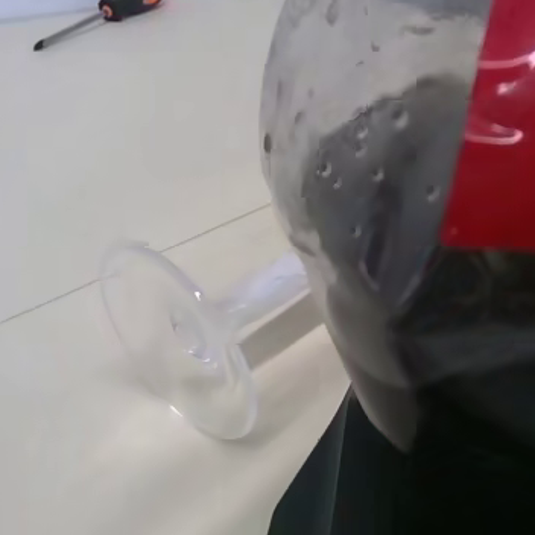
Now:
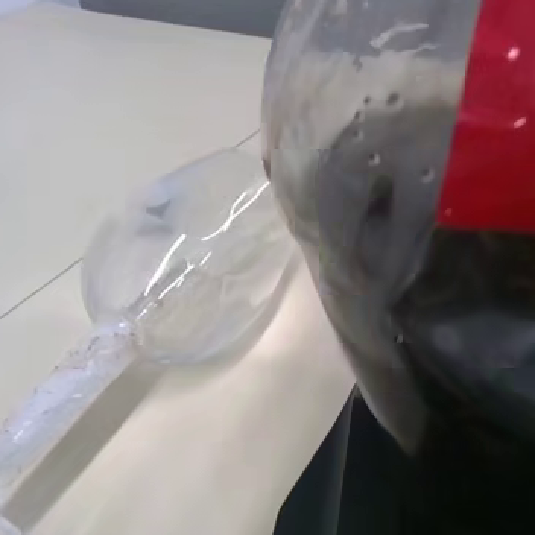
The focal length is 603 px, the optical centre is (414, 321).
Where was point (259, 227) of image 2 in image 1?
hidden
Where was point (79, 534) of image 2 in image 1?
[275, 395]
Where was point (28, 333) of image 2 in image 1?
[268, 227]
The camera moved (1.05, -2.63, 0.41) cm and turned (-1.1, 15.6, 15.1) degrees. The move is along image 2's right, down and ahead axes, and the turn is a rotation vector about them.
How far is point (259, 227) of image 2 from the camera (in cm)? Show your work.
Same point in image 1: hidden, so can't triangulate
Estimated depth ≈ 25.4 cm
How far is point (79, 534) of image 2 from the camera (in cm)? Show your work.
Same point in image 1: (275, 395)
Lens distortion: small
With the camera's turn undone = (275, 395) rotated by (1.1, -15.6, -15.1) degrees = (115, 450)
Disparity in y = 450 - 534 = -84 px
Pixels from centre = 450 - 321 = 129 px
Depth = (focal length · move down - pixels from centre · move ahead) / disparity = (603 · (-2.63) - 129 · 0.41) / (-84) = (-1585.89 - 52.89) / (-84) = -1638.78 / (-84) = 19.5 cm
